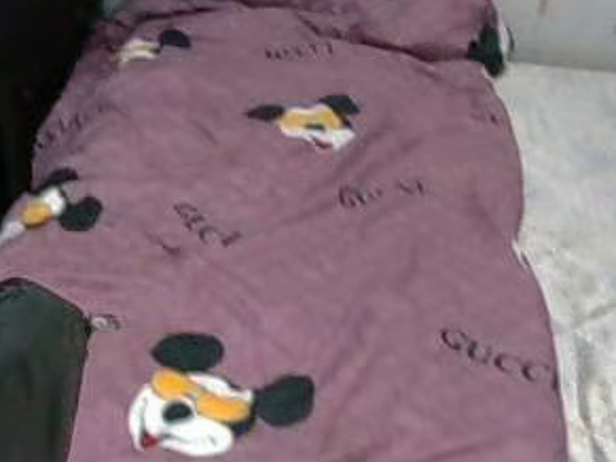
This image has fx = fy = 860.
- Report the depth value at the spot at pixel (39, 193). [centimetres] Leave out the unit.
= 86.7
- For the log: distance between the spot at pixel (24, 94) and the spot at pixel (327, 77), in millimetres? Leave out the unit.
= 390
